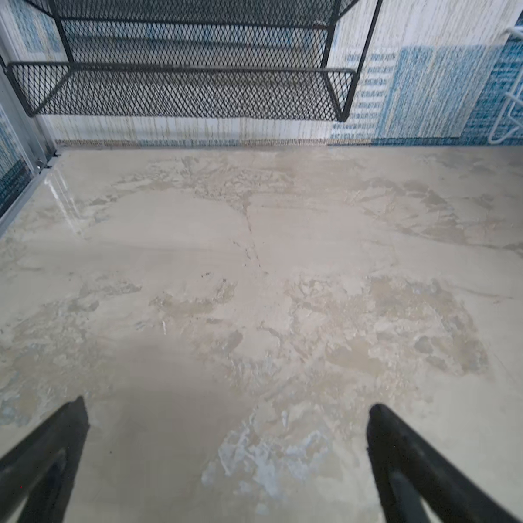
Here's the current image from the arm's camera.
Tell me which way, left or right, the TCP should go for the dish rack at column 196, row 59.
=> left
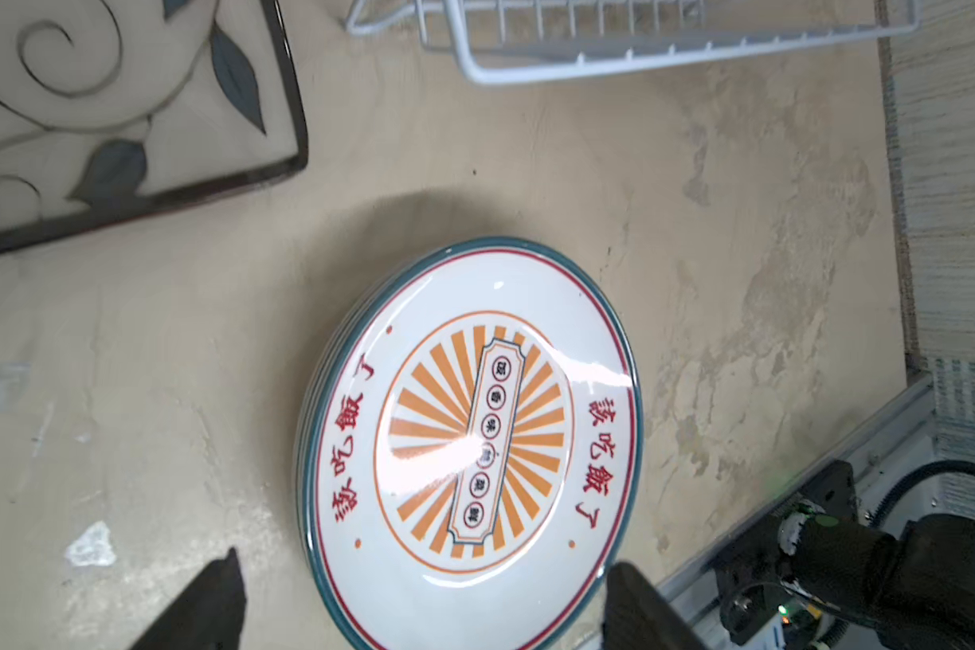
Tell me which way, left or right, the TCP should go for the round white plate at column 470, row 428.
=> right
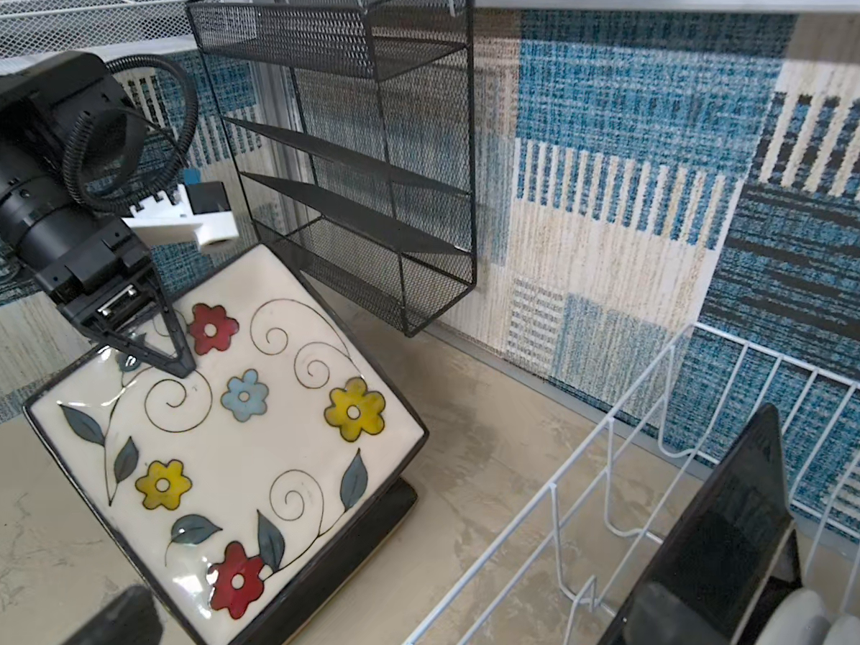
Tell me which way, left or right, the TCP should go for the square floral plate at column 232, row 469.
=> left
